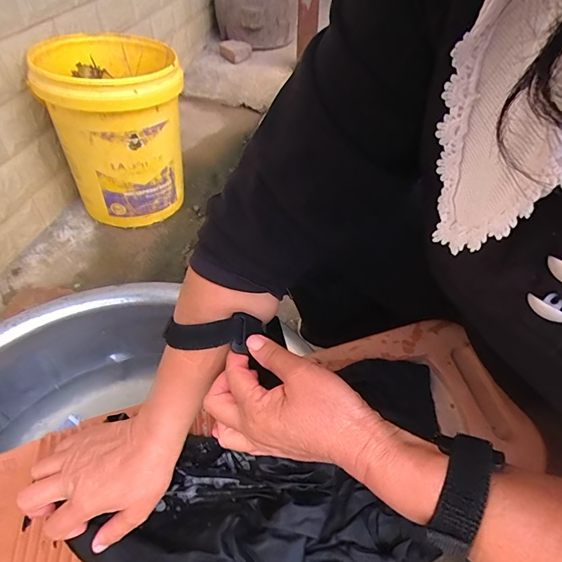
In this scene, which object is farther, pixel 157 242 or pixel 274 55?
pixel 274 55

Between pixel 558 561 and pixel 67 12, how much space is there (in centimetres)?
124.1

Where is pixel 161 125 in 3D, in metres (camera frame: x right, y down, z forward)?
(-0.267, -0.346, 0.862)

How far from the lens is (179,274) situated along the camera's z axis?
2.952 ft

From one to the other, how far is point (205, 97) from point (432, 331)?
1.406 meters

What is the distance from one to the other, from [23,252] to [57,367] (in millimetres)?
468

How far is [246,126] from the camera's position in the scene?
1366mm

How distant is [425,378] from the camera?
417 millimetres

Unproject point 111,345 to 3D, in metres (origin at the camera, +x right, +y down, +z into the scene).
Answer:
(-0.267, 0.102, 0.609)

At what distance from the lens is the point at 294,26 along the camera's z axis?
1634 mm

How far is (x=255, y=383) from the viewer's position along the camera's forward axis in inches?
10.77

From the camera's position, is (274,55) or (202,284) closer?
(202,284)

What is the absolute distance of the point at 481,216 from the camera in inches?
6.45

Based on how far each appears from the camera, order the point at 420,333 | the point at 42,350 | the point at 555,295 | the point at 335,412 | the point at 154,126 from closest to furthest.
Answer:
1. the point at 555,295
2. the point at 335,412
3. the point at 420,333
4. the point at 42,350
5. the point at 154,126

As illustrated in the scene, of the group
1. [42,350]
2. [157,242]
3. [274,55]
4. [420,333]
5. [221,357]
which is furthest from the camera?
[274,55]

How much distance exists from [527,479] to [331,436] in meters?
0.107

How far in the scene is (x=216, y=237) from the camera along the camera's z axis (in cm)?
28.7

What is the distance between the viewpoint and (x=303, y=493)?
35.5 cm

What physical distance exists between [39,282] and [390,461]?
2.899 feet

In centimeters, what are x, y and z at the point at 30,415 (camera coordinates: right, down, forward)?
(-37.0, 19.9, 56.9)

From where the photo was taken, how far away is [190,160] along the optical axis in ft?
4.049

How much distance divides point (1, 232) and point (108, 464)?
0.742m

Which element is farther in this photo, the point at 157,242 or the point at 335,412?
the point at 157,242
